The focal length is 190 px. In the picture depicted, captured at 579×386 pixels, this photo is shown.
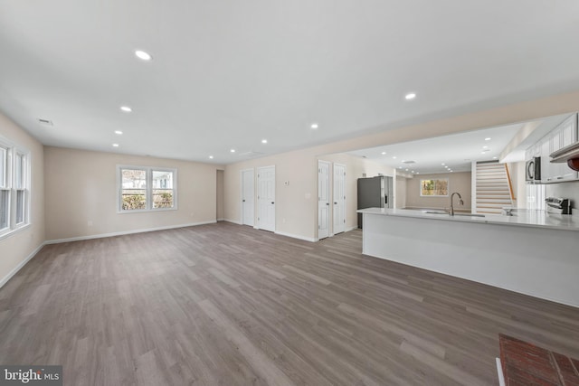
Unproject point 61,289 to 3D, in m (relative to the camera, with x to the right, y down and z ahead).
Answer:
(-3.16, 1.34, 2.69)

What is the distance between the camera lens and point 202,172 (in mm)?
7746

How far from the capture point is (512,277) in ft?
8.85

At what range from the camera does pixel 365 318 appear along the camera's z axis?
6.86ft

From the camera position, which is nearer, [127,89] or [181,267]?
[127,89]

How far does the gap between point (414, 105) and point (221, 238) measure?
5280 millimetres

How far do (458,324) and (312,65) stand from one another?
2978 millimetres

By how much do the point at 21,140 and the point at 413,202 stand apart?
15523 millimetres

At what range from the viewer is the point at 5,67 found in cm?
184

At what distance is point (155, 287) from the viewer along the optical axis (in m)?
2.75

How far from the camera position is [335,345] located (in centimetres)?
173

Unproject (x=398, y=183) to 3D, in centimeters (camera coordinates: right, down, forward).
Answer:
(638, -53, 1139)

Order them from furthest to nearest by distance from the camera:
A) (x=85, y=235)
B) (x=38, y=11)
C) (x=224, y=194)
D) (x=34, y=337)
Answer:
1. (x=224, y=194)
2. (x=85, y=235)
3. (x=34, y=337)
4. (x=38, y=11)

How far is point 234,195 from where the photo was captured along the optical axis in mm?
7996

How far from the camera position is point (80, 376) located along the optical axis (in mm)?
1430

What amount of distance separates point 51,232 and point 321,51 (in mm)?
7499

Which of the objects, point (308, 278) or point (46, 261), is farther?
point (46, 261)

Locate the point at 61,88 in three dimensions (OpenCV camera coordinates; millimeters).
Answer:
(-2600, -1194, 2217)

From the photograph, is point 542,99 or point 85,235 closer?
point 542,99

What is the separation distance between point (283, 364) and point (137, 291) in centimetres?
230

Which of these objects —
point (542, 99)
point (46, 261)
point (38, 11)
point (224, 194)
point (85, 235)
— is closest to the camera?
point (38, 11)

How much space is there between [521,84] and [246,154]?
5534 millimetres

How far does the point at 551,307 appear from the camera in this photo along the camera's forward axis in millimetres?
2305
